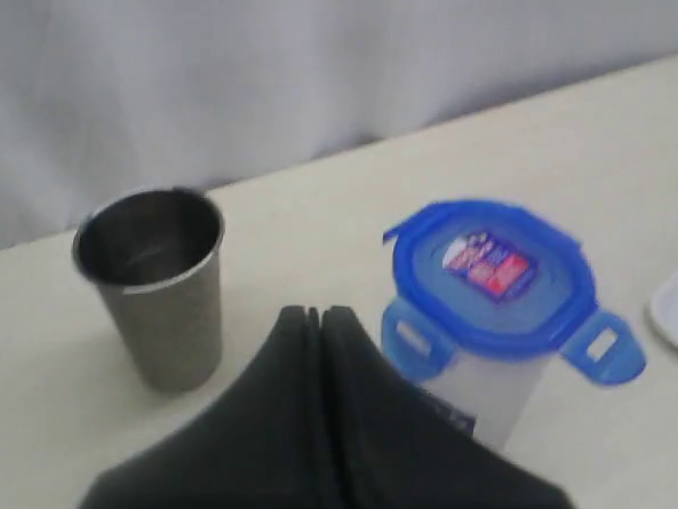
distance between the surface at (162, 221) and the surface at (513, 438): 27.9 cm
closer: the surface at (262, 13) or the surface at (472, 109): The surface at (262, 13)
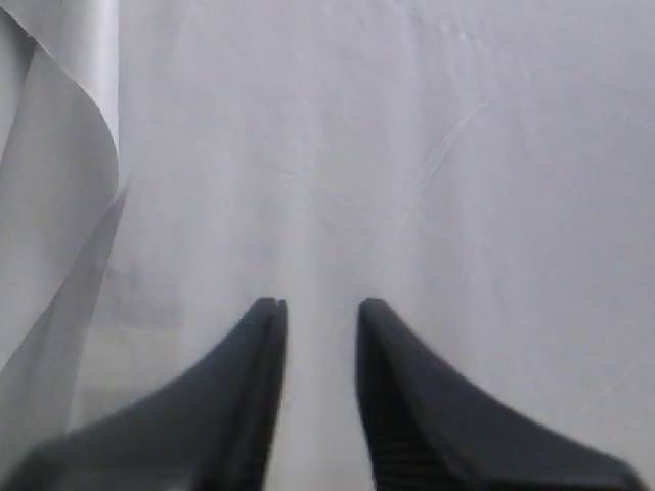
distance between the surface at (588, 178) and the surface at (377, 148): 23.2 cm
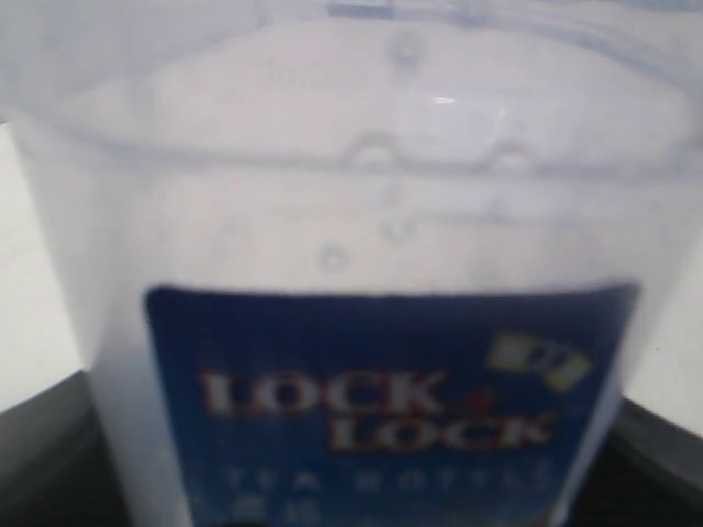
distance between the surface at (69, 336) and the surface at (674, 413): 21.7 cm
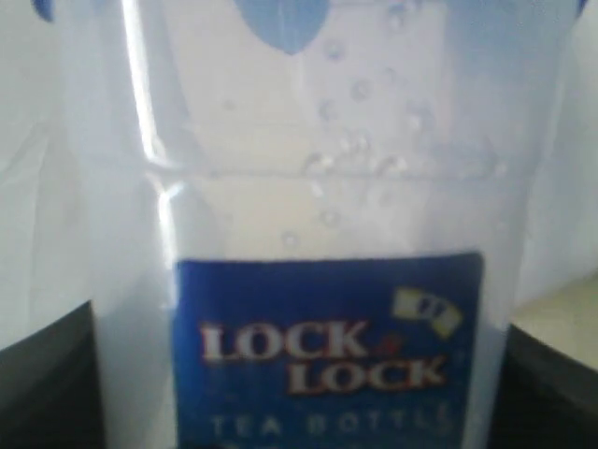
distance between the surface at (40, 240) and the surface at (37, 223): 1.5 cm
